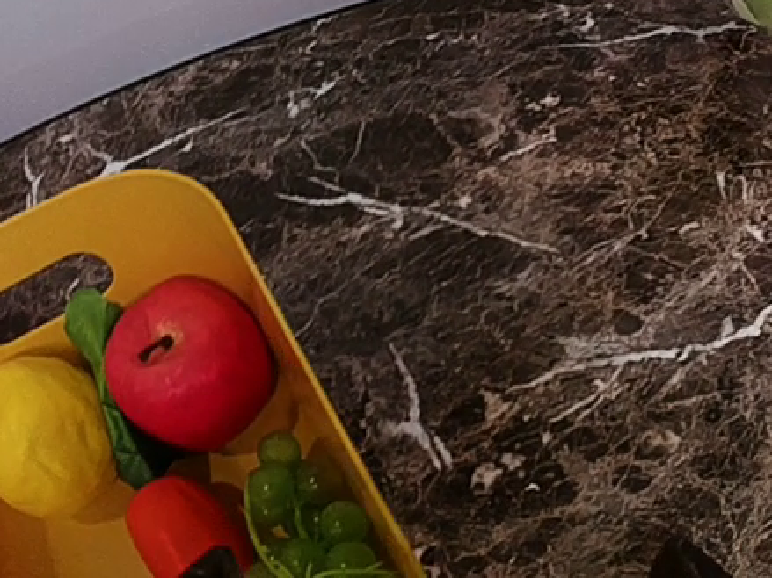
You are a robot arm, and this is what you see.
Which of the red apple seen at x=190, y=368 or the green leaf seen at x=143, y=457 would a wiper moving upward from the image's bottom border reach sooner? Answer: the green leaf
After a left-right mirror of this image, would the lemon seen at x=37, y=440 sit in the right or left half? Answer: right
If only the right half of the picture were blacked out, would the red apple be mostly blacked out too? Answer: no
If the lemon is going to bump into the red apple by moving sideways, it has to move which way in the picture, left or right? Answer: right
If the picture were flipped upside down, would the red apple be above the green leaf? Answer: no
